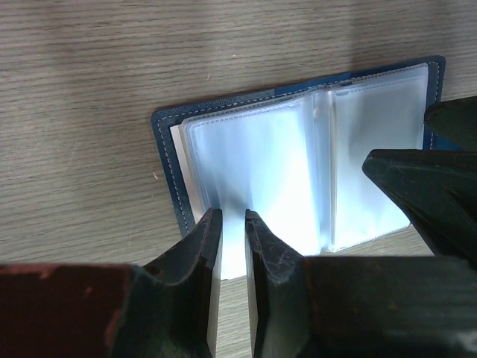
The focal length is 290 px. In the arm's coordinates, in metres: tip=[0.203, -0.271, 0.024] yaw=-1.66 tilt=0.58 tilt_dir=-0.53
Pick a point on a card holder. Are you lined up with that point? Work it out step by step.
Card holder: at (282, 156)
Where the gripper would land: (231, 213)
Error right in the picture ≈ 0.026 m
Error up in the picture ≈ 0.028 m
Picture right, in the arm's axes = (cos(yaw), sin(yaw)) = (cos(-1.66), sin(-1.66)) = (-0.089, -0.996)
Picture up, in the arm's axes = (-sin(yaw), cos(yaw)) = (0.996, -0.089)
Move = error right × picture right + error up × picture up = 0.026 × (-0.089, -0.996) + 0.028 × (0.996, -0.089) = (0.026, -0.028) m
Target = tip + move = (0.203, -0.271) + (0.026, -0.028) = (0.229, -0.299) m
Distance to move = √(0.026² + (-0.028)²) = 0.038 m
Lined up (within 0.02 m)? 0.038 ≥ 0.02, so no
